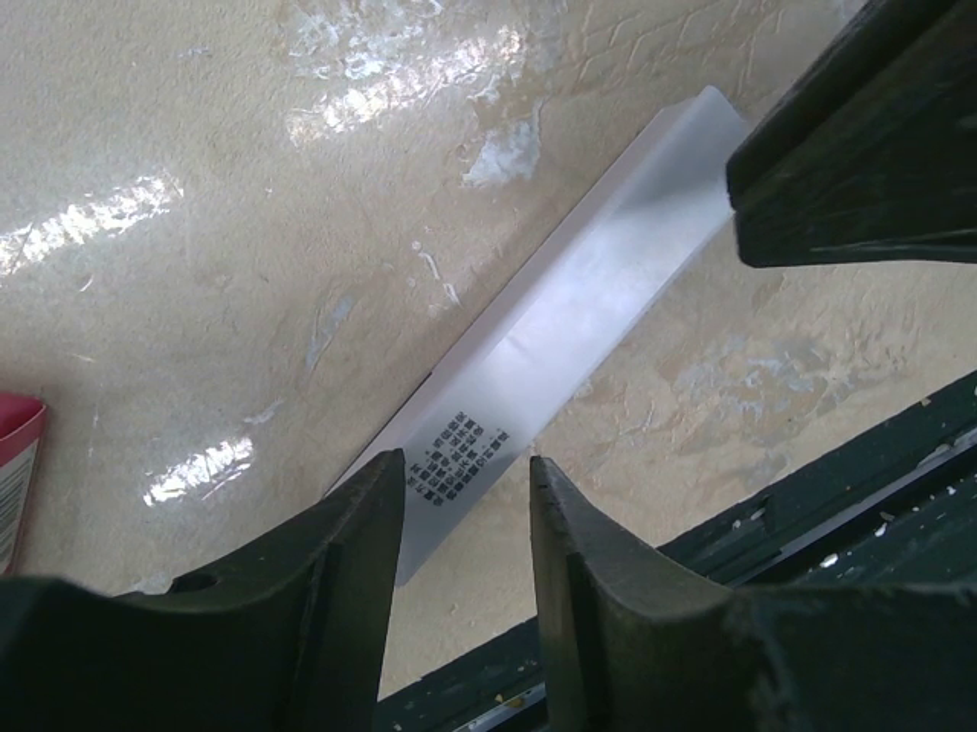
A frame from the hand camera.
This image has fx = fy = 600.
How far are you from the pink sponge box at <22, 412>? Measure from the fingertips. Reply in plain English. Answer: Distance from the fingertips to the pink sponge box at <22, 412>: 10.8cm.
